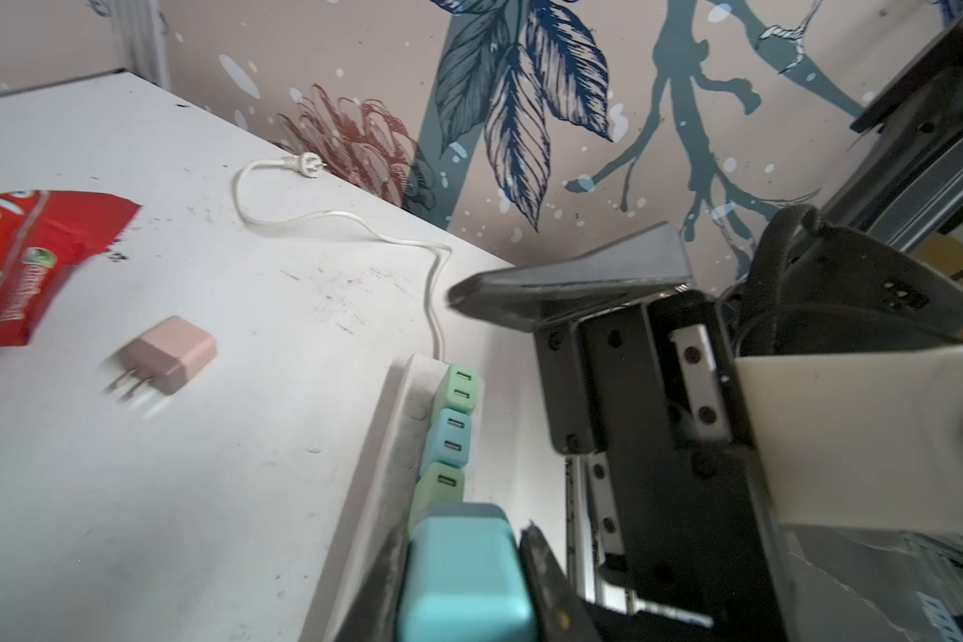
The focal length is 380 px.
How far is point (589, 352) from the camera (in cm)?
15.8
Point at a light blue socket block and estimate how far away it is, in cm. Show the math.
Location: (467, 617)
Opposite edges: (402, 590), (527, 590)
Size in the image = 527 − 402 = 125 px
True size ≈ 2.3 cm
Distance from the camera = focal length × true size ÷ size in the image = 380 × 2.3 ÷ 125 = 7.0 cm
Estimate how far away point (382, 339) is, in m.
0.40
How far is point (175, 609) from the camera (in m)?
0.22
